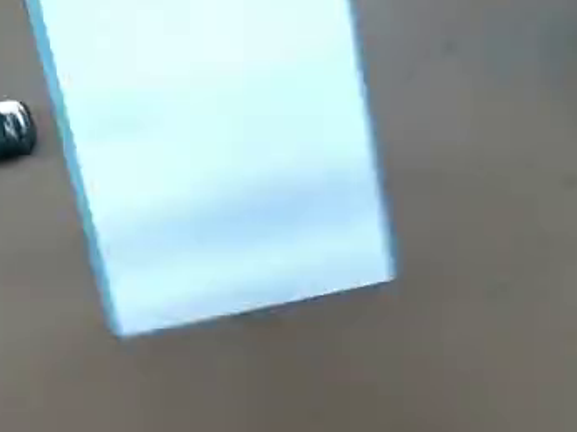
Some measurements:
Estimate the camera's range to the paper at pixel (200, 92). Tell me briefly.
Somewhere near 46 centimeters.
Say how far the paper at pixel (200, 92) is from the point at (87, 274). Tell me briefly.
16 centimeters or so.
How far is the point at (129, 149) from where the picture was taken? Tell me briefly.
Depth: 46 centimeters.
Estimate the camera's range to the point at (316, 29). Tell me briefly.
47 centimeters from the camera.
Camera distance of the point at (87, 274)? Tell me briefly.
47 centimeters, roughly.
distance camera the point at (264, 144)
Tell me briefly.
Roughly 47 centimeters.
Estimate how far from the lens the point at (250, 407) is. Tell me briefly.
Close to 50 centimeters.
